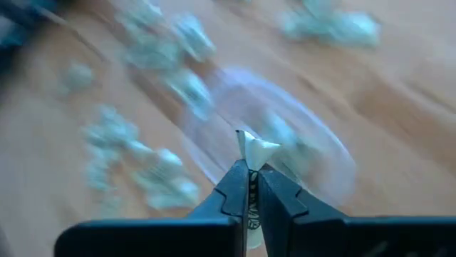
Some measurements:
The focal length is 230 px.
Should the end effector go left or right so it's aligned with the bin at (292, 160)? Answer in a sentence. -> From the hand's current position, the bin at (292, 160) is to the right.
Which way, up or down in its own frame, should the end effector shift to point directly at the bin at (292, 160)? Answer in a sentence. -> For pointing at the bin at (292, 160), the required vertical shift in gripper coordinates is down.
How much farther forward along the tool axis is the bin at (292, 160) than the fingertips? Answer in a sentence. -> The gripper's remaining advance to be level with the bin at (292, 160) is 9.7 cm.
